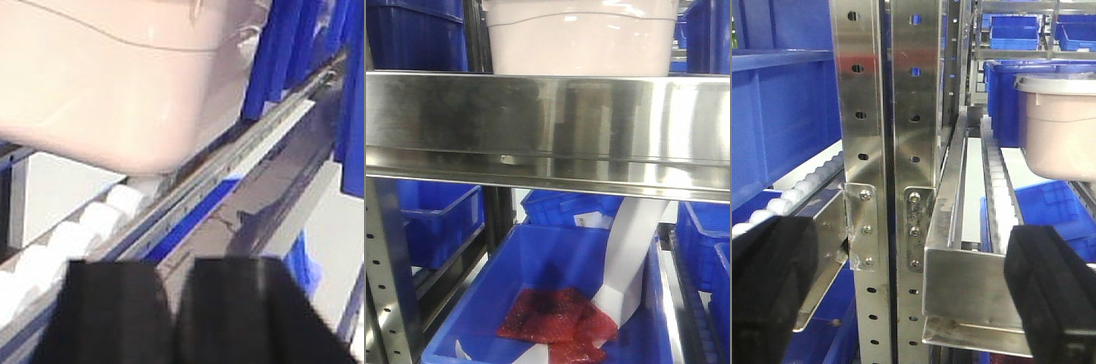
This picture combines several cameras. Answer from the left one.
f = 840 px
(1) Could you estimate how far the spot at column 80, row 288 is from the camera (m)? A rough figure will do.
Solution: around 0.10 m
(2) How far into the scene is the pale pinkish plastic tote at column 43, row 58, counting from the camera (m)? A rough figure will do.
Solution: around 0.53 m
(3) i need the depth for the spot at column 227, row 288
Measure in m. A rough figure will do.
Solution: around 0.11 m
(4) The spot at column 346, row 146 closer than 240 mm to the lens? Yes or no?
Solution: no
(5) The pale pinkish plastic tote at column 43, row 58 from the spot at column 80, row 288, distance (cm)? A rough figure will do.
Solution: around 45 cm
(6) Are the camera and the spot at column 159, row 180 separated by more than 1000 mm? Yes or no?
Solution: no
